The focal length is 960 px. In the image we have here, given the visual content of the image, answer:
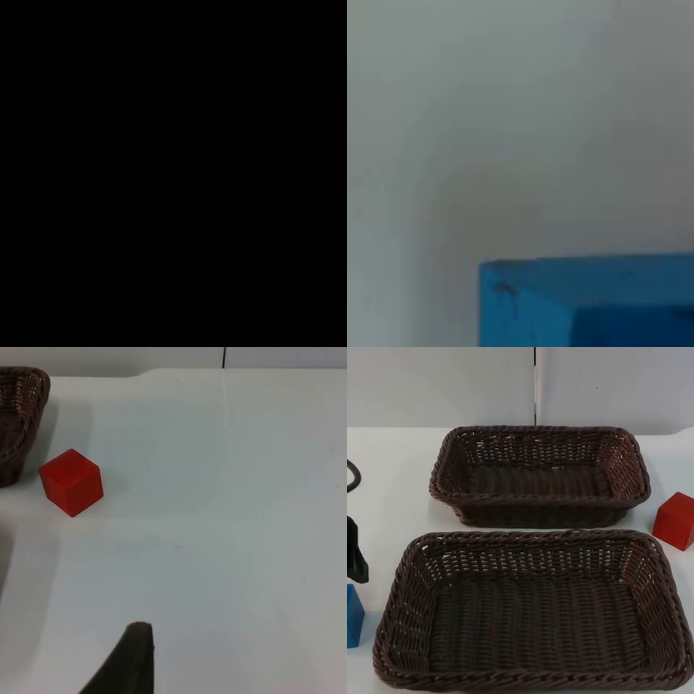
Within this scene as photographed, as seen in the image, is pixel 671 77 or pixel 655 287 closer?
pixel 655 287

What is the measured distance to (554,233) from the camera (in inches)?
7.10

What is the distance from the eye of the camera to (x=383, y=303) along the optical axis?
171mm

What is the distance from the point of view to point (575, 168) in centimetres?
18.1

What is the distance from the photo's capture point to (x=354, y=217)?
169mm

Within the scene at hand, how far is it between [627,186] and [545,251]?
0.79 inches

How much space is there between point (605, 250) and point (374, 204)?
0.146ft

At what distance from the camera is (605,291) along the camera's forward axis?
14.4cm

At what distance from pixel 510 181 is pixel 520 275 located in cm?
2.1

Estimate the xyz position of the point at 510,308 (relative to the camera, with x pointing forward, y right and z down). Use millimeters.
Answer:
(157, -2, 22)

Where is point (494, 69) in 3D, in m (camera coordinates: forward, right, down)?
(0.176, -0.005, -0.019)

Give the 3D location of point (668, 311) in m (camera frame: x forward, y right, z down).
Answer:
(0.134, 0.020, 0.019)

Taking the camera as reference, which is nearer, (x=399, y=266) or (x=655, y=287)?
(x=655, y=287)

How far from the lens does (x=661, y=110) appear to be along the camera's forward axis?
0.186 metres

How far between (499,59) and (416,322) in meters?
0.050

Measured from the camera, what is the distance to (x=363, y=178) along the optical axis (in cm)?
17.0

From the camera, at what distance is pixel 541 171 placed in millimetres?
179

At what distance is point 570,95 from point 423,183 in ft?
0.106

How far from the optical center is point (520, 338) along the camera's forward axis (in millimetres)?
152

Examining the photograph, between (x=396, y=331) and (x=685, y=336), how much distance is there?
2.30 inches
